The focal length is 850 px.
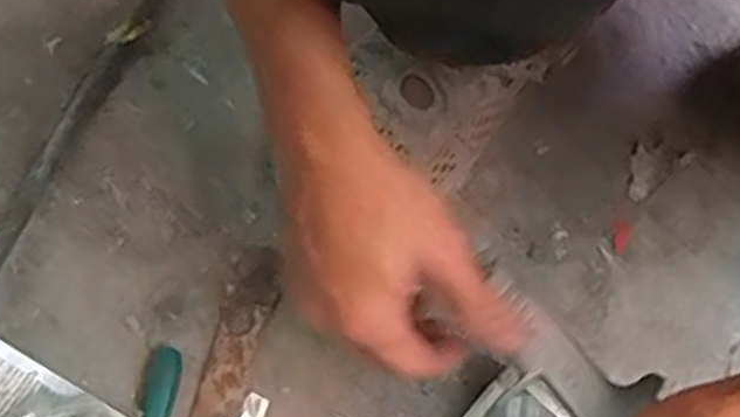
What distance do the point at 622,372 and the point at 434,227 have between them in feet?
0.724

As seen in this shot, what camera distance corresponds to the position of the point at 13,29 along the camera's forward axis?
60.7cm

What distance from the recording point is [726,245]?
0.565 meters

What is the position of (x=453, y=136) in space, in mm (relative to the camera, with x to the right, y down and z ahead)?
(52, -44, 528)

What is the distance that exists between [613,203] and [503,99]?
0.109 metres

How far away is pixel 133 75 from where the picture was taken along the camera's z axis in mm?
591

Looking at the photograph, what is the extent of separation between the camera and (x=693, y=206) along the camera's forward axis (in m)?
0.573

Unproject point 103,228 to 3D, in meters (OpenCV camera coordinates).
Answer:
(-0.170, 0.014, 0.546)

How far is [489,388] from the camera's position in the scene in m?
0.505

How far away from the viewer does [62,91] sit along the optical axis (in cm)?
59.0

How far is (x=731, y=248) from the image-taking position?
56.4cm

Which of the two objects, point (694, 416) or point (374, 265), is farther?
point (374, 265)

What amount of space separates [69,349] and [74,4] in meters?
0.253

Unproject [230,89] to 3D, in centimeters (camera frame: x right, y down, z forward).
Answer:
(-9.4, -7.9, 58.4)

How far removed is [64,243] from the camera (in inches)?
21.28

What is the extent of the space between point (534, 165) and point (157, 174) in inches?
9.88

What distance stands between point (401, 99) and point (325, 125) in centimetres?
16.1

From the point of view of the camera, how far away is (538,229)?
0.556 m

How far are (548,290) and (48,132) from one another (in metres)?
0.348
